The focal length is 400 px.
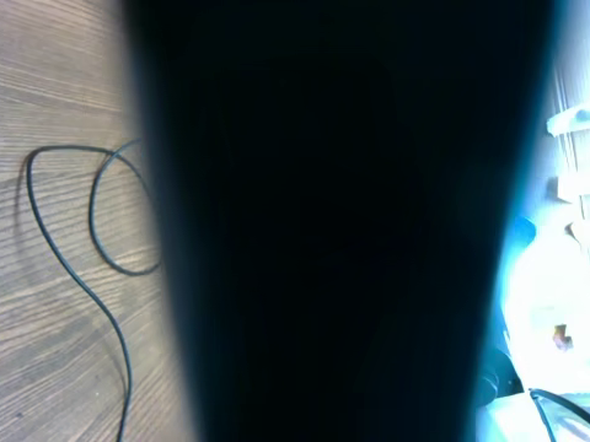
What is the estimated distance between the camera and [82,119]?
21.46 inches

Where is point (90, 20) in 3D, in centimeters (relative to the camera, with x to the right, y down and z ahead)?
(-30.0, -29.6, 60.3)

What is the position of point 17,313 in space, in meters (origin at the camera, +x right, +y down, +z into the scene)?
(-0.273, 0.092, 0.408)

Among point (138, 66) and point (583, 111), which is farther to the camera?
point (583, 111)

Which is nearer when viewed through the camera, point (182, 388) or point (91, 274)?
point (91, 274)

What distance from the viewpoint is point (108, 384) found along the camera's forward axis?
0.489 meters

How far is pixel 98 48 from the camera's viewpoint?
60.6 centimetres

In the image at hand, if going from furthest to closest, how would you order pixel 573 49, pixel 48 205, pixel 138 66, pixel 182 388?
pixel 573 49, pixel 138 66, pixel 182 388, pixel 48 205

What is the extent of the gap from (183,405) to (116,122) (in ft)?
1.426

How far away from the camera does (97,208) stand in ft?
1.755

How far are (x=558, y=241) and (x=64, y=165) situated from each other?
0.983 meters

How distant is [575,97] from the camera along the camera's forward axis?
83.1 cm

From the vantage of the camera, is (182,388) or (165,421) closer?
(165,421)

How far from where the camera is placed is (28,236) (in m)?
0.437

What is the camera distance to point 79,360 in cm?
46.0

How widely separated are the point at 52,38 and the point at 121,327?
38.1 centimetres

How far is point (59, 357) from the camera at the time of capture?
0.438m

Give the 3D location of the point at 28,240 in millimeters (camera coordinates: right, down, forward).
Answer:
(-280, 20, 436)

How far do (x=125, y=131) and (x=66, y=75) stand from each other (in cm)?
10.9

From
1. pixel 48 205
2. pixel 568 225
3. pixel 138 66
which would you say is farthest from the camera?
pixel 568 225

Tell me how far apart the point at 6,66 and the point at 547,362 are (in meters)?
1.188

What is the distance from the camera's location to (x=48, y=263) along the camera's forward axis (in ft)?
1.479

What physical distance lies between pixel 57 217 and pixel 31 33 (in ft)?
0.748
